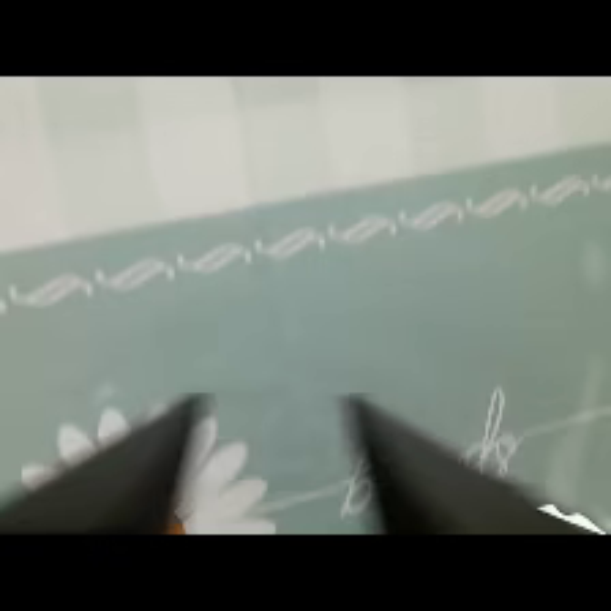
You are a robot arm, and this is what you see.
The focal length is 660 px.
Looking through the camera, the surface at [230, 238] is about 29 cm away.
Looking through the camera, the surface at [500, 445] is about 34 cm away.
Measured point to point, the surface at [500, 445] and the surface at [590, 265] are 10 cm apart.
The camera sees the surface at [415, 154] at a depth of 31 cm.
The estimated distance from the surface at [574, 462] to the surface at [415, 154] is 18 cm.
